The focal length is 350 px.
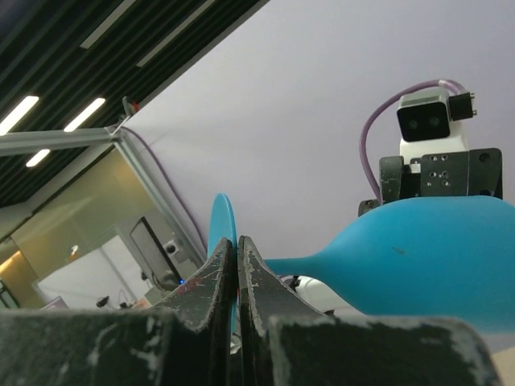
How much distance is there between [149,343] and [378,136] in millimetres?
806

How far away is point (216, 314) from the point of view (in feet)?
0.236

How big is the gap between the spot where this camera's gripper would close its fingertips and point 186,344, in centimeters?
10.7

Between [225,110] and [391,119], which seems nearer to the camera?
[391,119]

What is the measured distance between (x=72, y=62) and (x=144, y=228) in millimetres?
2198

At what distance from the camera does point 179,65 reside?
3.589 meters

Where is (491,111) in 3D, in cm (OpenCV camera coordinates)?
(47.6, -16.4, 71.5)

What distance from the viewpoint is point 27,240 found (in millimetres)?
4184

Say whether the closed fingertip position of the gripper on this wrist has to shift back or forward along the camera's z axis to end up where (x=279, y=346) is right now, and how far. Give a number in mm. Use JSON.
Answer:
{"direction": "back", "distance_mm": 115}

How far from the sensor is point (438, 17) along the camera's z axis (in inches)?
27.67

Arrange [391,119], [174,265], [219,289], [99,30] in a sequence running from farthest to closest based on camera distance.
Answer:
[99,30], [174,265], [391,119], [219,289]

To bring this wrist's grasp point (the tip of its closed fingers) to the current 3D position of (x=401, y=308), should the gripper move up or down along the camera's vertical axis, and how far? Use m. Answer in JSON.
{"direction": "down", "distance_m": 0.031}

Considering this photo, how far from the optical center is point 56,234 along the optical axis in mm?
4081

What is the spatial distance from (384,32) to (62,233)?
4.311m

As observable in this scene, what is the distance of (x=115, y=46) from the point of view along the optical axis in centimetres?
259.9

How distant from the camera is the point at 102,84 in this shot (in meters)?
2.949

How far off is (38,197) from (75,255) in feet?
2.874

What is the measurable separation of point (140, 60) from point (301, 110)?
2648mm

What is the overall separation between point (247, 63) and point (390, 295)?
74.5cm

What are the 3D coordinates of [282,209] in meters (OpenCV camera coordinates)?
(0.062, 0.041, 0.866)

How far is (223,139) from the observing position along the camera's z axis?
34.15 inches

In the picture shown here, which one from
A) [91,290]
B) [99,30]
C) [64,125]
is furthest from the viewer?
[91,290]

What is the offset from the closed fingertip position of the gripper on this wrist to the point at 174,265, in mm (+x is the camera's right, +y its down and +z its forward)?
(-213, 170, 768)

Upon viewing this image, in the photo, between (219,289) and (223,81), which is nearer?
(219,289)

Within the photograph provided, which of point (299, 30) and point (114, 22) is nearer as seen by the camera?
point (299, 30)

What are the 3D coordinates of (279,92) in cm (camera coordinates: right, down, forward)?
(5.1, -23.2, 81.0)

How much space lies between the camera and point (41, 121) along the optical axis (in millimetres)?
2876
